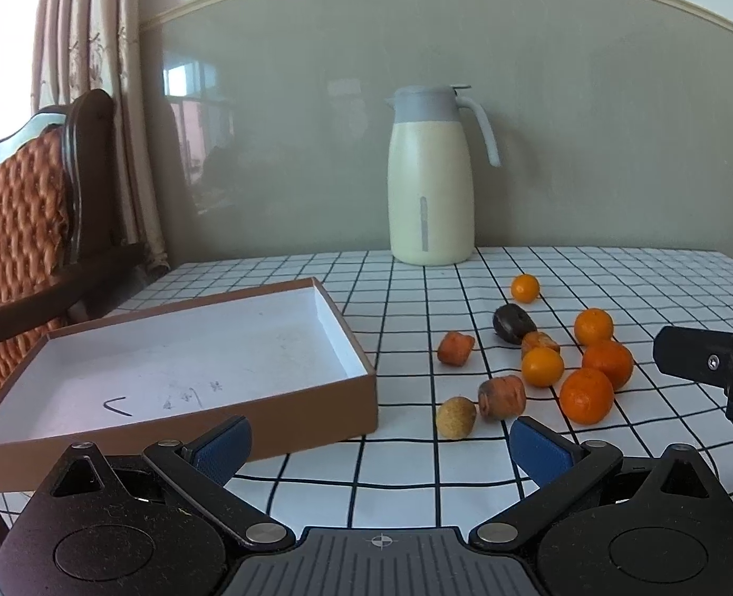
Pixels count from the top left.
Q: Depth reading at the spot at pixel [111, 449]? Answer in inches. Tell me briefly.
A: Roughly 7.9 in from the viewpoint.
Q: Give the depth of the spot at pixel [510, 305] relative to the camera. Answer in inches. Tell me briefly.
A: It's 14.1 in away.
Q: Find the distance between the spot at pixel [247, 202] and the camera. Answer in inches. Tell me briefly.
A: Looks like 28.7 in.
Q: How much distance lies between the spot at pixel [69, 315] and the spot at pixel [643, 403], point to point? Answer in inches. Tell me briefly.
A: They're about 32.2 in apart.
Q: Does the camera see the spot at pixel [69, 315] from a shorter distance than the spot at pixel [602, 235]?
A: Yes.
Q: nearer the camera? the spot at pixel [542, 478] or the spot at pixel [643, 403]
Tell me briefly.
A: The spot at pixel [542, 478] is closer to the camera.
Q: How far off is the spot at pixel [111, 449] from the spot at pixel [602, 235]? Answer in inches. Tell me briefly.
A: That's roughly 31.7 in.
